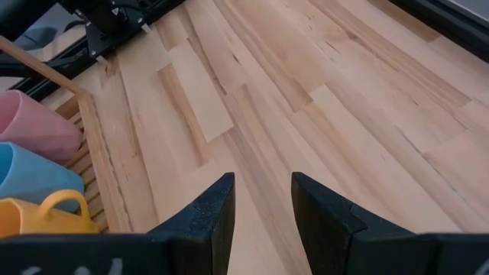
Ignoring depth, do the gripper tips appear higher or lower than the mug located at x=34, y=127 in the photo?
lower
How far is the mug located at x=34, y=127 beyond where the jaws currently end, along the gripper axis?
~22.0 centimetres
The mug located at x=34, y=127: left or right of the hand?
left
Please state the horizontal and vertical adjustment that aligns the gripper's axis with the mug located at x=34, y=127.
29.2 centimetres to the left; 4.6 centimetres down
